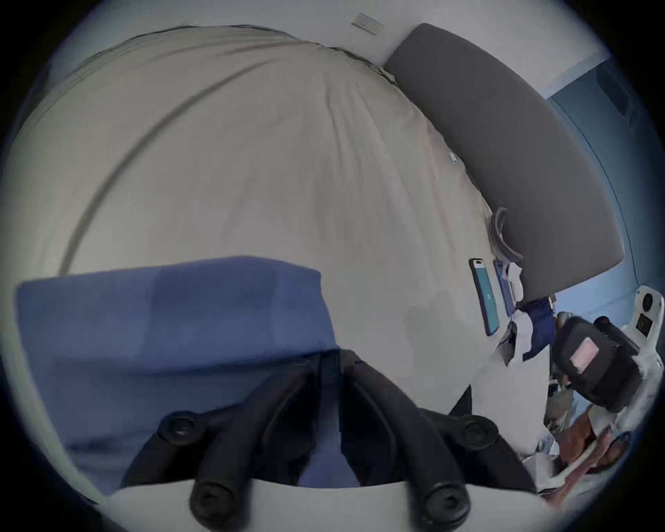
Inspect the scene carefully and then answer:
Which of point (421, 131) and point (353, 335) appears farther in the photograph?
point (421, 131)

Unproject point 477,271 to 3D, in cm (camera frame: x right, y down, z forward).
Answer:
(28.9, 0.8, 32.6)

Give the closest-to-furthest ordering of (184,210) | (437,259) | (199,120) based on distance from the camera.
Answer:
1. (184,210)
2. (199,120)
3. (437,259)

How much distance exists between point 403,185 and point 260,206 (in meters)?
0.231

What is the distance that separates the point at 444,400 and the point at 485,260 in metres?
0.363

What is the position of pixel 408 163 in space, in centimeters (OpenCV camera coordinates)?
(14.7, -20.0, 33.3)

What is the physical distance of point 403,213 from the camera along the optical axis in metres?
0.256

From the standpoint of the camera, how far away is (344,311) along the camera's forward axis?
0.167m

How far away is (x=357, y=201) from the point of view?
219 mm

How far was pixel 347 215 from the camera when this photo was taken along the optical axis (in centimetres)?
20.4

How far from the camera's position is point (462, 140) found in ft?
1.911

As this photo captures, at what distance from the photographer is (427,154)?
0.414 metres

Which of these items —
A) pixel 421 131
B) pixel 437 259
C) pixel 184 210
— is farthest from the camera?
pixel 421 131

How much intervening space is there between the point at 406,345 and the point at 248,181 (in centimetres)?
22.6

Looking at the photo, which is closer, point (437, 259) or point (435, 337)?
point (435, 337)

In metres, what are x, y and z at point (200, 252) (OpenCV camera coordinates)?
(-0.098, -0.011, 0.124)

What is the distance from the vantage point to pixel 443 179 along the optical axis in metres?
0.399

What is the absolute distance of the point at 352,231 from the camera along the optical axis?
0.200 m

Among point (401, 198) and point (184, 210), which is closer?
point (184, 210)

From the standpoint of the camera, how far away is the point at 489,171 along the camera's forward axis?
52.5 cm

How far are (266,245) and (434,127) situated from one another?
0.918m

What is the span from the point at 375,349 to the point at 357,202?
159 mm

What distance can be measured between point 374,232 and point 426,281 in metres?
0.096
